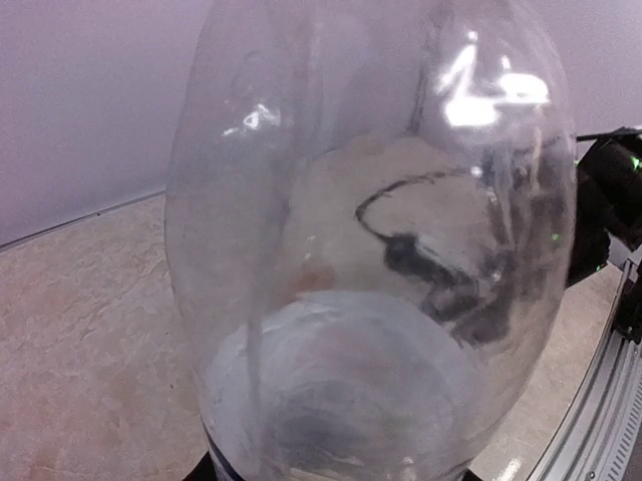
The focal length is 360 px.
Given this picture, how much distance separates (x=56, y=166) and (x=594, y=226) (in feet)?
2.368

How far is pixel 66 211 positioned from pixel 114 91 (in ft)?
0.780

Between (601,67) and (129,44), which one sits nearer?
(129,44)

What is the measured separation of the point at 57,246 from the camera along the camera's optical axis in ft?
1.533

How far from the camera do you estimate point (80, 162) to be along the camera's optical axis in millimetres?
507

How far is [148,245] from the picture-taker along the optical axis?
1.649 feet

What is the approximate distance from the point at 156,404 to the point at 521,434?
1.339 ft

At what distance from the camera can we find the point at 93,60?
0.427 meters

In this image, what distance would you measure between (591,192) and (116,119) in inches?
25.64

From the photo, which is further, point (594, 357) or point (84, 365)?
point (594, 357)

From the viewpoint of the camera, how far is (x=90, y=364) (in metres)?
0.333

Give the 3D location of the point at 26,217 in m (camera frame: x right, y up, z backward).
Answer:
(-0.530, 0.042, -0.480)

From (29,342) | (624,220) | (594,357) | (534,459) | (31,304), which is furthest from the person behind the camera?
(594,357)

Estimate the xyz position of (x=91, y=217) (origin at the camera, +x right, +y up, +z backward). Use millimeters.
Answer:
(-405, 41, -533)

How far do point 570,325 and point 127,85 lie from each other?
0.827 metres

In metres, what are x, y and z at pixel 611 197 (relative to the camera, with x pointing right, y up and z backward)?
(0.220, 0.033, -0.205)

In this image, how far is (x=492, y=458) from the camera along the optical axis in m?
0.303

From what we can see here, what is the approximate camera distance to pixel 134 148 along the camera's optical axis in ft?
1.854

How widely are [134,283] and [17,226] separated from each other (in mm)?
307

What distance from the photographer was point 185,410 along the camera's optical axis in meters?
0.318

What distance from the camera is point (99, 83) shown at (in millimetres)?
456

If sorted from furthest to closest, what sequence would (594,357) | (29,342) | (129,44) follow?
(129,44)
(594,357)
(29,342)

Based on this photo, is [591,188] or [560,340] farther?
[560,340]
